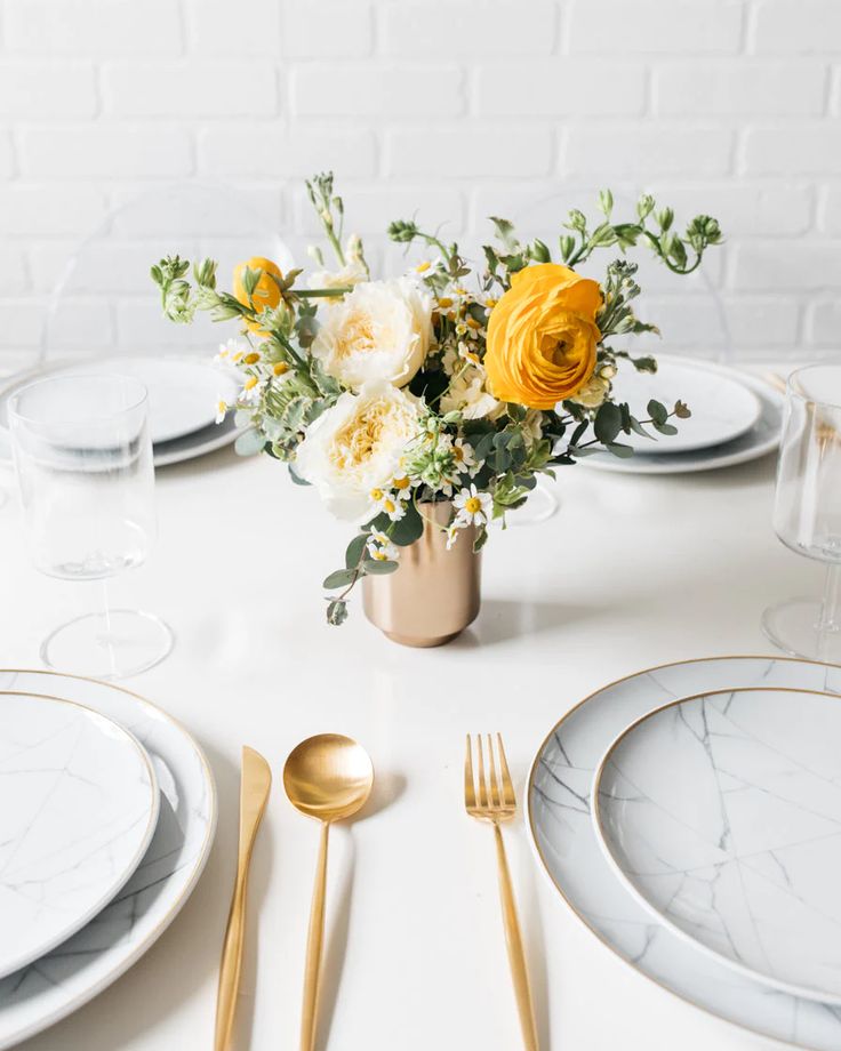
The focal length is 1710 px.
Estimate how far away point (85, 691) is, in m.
1.14
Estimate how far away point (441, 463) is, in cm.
108.0
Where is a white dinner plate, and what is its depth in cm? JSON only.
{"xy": [711, 455], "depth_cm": 145.7}
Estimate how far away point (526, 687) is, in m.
1.18
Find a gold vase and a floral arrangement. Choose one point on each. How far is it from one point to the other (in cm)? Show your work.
Gold vase: pixel (427, 586), depth ≈ 119.9 cm
Floral arrangement: pixel (435, 370), depth ≈ 113.8 cm
Offset across the image ≈ 14.6 cm
Depth offset = 119.9 - 113.8 = 6.1 cm
Total distance = sqrt(offset across the image^2 + depth offset^2) = sqrt(14.6^2 + 6.1^2) = 15.8 cm
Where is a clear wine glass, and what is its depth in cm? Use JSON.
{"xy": [89, 511], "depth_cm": 119.2}
